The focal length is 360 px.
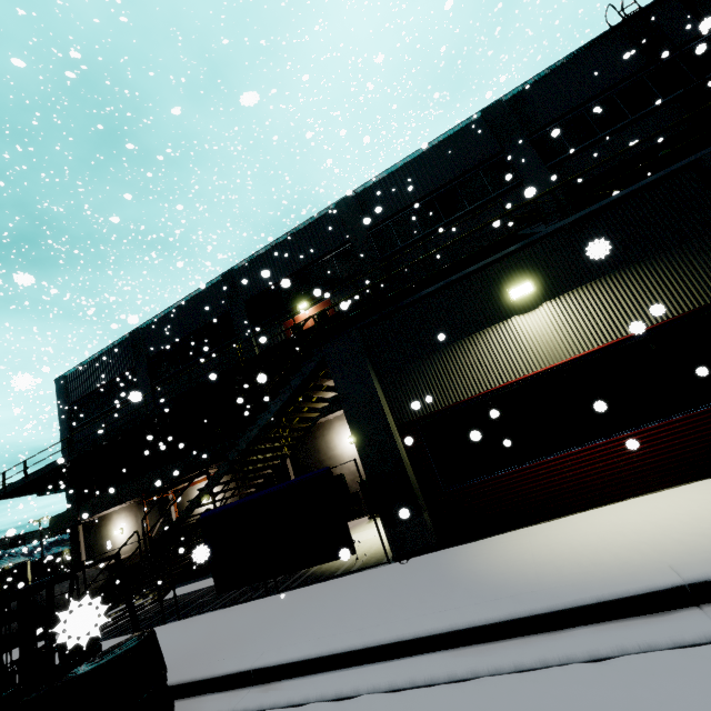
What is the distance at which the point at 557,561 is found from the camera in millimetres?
4465

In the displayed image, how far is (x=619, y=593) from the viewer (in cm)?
334

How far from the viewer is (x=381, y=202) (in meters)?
18.0

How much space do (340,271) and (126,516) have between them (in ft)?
63.6

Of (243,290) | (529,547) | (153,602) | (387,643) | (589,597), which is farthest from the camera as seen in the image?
(243,290)

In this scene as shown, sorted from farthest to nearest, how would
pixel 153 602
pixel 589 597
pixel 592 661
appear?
pixel 153 602 > pixel 589 597 > pixel 592 661

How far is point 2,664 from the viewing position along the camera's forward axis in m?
4.82

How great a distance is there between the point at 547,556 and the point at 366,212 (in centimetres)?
1692

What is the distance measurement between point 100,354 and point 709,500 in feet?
98.3

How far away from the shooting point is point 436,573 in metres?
5.56

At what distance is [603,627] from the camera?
10.7 ft

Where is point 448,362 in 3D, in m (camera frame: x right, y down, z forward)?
(2.00, 0.16, 7.66)

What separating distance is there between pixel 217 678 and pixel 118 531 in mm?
21264

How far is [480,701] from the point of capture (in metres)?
3.05

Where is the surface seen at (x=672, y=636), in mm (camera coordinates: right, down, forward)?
(2577, 2279, 2889)

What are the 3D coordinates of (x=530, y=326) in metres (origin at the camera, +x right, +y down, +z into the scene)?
(3.52, -0.59, 7.15)

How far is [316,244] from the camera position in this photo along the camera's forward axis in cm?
1912

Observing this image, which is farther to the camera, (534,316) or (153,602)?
(153,602)

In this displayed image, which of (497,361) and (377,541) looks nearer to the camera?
(497,361)

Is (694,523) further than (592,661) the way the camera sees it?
Yes

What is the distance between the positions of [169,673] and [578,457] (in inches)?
298

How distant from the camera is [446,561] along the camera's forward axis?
5.94 metres

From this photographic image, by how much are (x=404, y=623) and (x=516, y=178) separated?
17.2m
